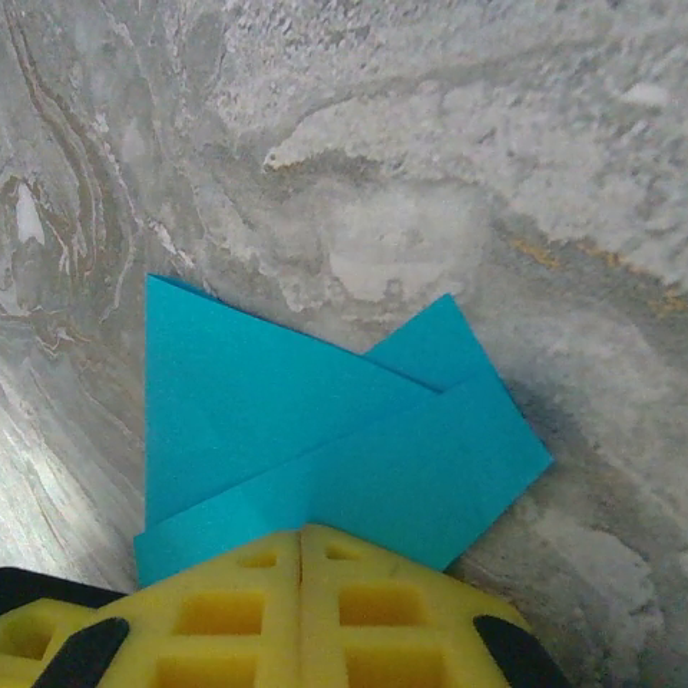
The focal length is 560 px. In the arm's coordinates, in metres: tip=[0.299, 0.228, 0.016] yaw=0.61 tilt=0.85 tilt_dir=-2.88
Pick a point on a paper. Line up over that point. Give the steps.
Paper: at (310, 432)
Going straight down, the gripper lands at: (316, 549)
Gap right in the picture: about 0.002 m
Gap up in the picture: about 0.022 m
Picture right, in the arm's axes = (cos(yaw), sin(yaw)) = (cos(0.61), sin(0.61)) = (0.820, 0.573)
Picture up, in the arm's axes = (-sin(yaw), cos(yaw)) = (-0.573, 0.820)
Move = gap right * picture right + gap up * picture up = 0.002 * (0.820, 0.573) + 0.022 * (-0.573, 0.820) = (-0.011, 0.019) m
New position = tip + move = (0.299, 0.228) + (-0.011, 0.019) = (0.288, 0.247) m
Length of the move = sqrt((-0.011)^2 + 0.019^2) = 0.022 m
Lined up already (within 0.02 m)? 0.022 >= 0.02, so no
